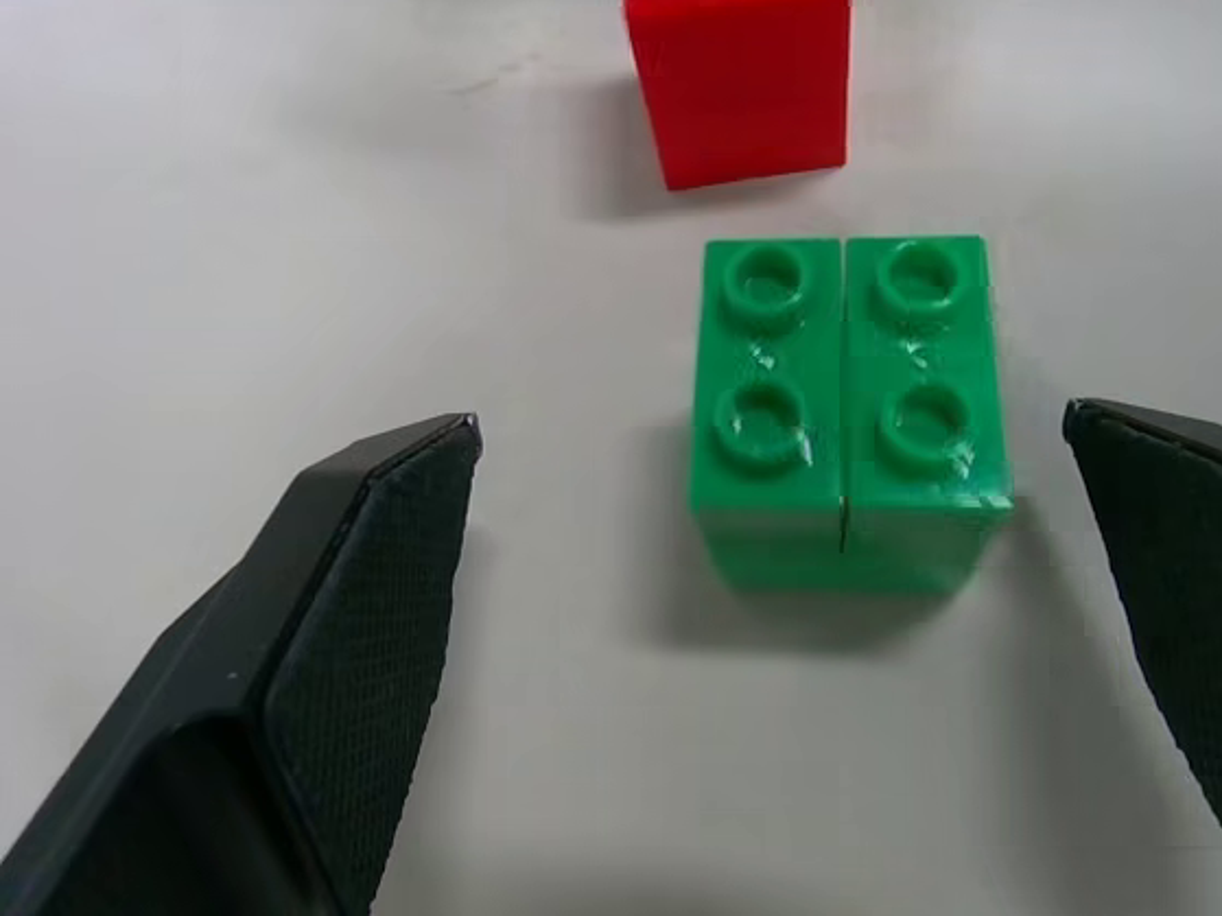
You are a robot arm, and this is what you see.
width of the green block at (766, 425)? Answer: Approximately 0.015m.
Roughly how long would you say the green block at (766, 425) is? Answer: Approximately 0.041m.
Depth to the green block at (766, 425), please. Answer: Approximately 0.090m.
